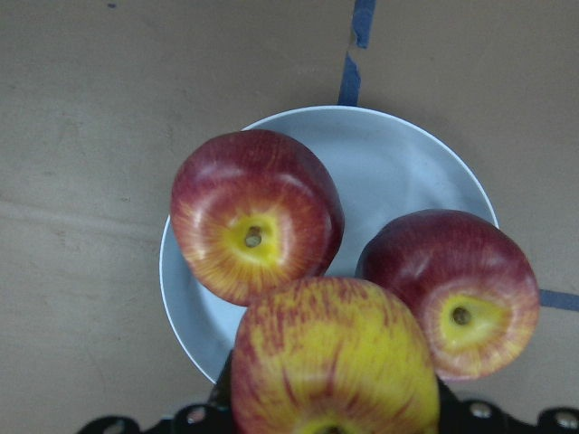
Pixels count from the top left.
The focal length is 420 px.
Q1. Which is nearer to the camera, would you say: the plate at pixel x=398, y=171 or the point at x=553, y=417?
A1. the point at x=553, y=417

Q2. How far is the point at x=347, y=178 from me, looking through this camera?
A2. 22.6 cm

Q3. How far is the plate at pixel x=398, y=171 away from the point at x=396, y=61?
A3. 5.6 cm

